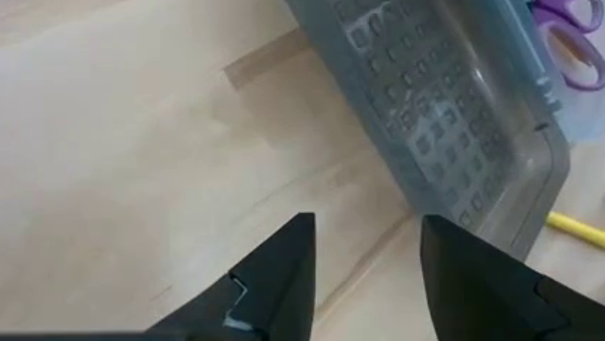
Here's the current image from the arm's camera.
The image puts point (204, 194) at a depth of 21 cm.
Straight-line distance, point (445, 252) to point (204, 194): 14 cm.
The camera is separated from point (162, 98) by 20 cm.
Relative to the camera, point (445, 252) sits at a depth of 9 cm.
